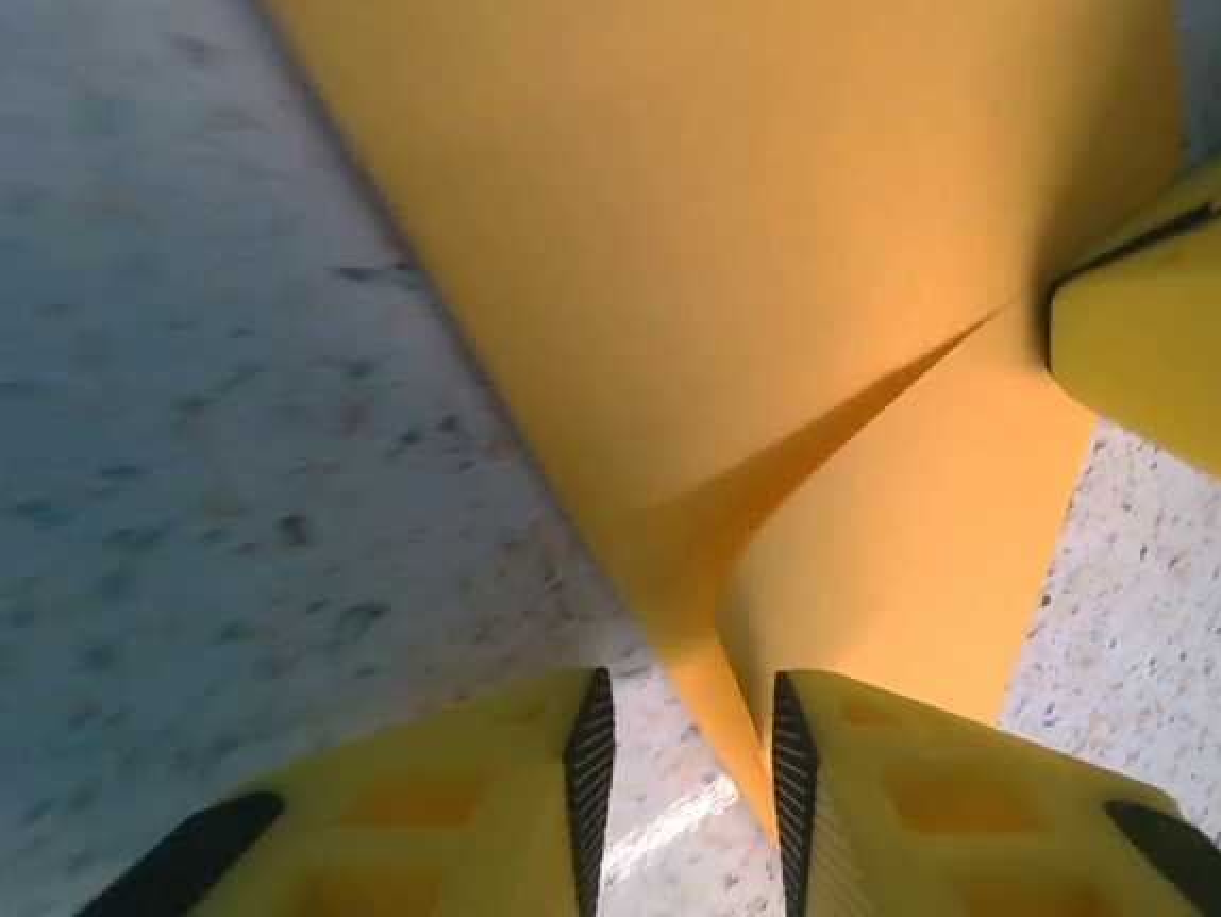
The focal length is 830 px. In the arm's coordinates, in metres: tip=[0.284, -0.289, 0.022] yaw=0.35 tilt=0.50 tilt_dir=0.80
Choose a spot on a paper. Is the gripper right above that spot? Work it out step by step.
Paper: pixel (745, 215)
Going straight down, the gripper lands at: (655, 663)
Error right in the image ~ 0.011 m
Error up in the image ~ 0.053 m
Image right, in the arm's axes = (cos(yaw), sin(yaw)) = (cos(0.35), sin(0.35)) = (0.939, 0.343)
Image up, in the arm's axes = (-sin(yaw), cos(yaw)) = (-0.343, 0.939)
Move = error right * image right + error up * image up = 0.011 * (0.939, 0.343) + 0.053 * (-0.343, 0.939) = (-0.008, 0.054) m
Target = tip + move = (0.284, -0.289) + (-0.008, 0.054) = (0.276, -0.235) m
Distance to move = sqrt((-0.008)**2 + 0.054**2) = 0.055 m
Lined up (within 0.02 m)? 0.055 >= 0.02, so no
